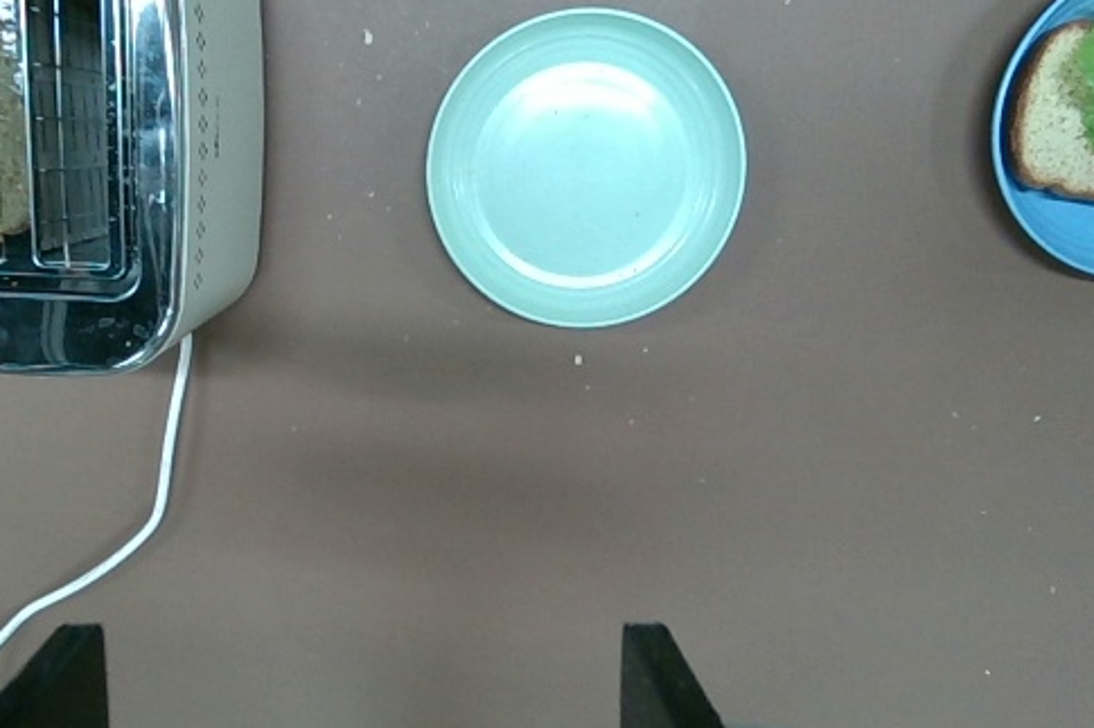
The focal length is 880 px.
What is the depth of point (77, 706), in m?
0.138
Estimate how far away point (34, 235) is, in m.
0.414
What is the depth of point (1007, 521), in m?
0.603
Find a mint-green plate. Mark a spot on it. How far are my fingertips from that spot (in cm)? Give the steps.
Where the fingertips would meet: at (367, 641), depth ≈ 16.4 cm
Mint-green plate: at (587, 145), depth ≈ 56.0 cm
Ahead = object depth - fingertip depth = 56.0 - 16.4 = 39.6 cm
Right of the fingertips ≈ 11.6 cm
Down from the fingertips ≈ -16.9 cm
Total distance = √(ahead² + right² + down²) = √(39.6² + 11.6² + (-16.9)²) = 44.6 cm
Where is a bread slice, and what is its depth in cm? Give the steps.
Position in the image: (1054, 156)
Edges: (1038, 43), (1080, 197)
Apparent size = √((1080 - 1038)² + (197 - 43)²) = 160 px
Actual size ≈ 9.9 cm
Distance from the camera = focal length · actual size / apparent size = 880 · 9.9 / 160 = 54.5 cm
